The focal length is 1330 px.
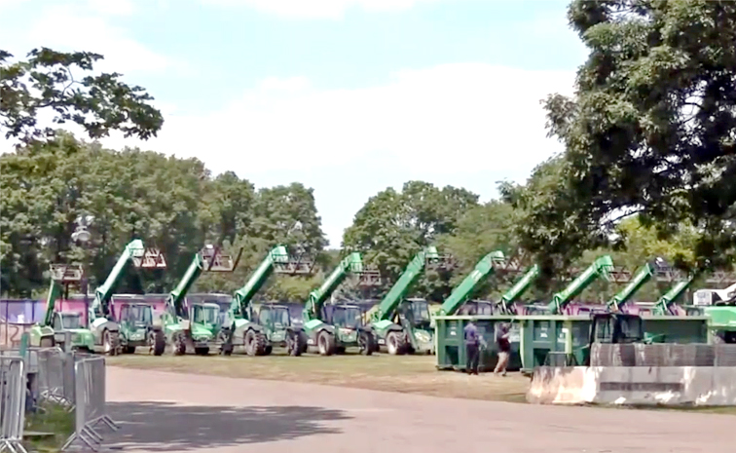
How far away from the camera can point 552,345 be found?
112 ft

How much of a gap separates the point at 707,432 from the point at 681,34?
6.82m

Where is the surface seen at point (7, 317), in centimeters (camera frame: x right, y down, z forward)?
(-1746, 438, 6438)

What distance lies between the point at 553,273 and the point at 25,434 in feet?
41.2

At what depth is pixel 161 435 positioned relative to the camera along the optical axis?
19312 mm

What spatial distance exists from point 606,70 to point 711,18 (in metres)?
3.03

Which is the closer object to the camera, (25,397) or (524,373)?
(25,397)

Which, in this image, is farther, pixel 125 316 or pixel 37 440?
pixel 125 316

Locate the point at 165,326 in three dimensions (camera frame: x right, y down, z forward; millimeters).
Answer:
(-7883, 3913, 51906)

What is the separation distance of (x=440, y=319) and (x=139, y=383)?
372 inches

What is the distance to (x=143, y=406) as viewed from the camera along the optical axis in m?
25.4

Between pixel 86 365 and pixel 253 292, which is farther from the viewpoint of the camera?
pixel 253 292

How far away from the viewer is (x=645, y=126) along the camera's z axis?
74.9 feet

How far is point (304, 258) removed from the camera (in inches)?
2083

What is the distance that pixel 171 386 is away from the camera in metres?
32.5

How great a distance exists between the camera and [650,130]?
74.7ft

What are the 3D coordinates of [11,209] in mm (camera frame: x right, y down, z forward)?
(-19648, -911, 73250)

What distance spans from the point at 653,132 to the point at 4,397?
1211cm

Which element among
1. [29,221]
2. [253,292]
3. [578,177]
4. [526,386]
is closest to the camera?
[578,177]

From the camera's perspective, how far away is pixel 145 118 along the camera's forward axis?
2191 centimetres

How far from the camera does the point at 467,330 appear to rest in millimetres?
37156

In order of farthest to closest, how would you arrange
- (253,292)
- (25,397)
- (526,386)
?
(253,292) > (526,386) > (25,397)

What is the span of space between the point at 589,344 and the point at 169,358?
20.3 meters
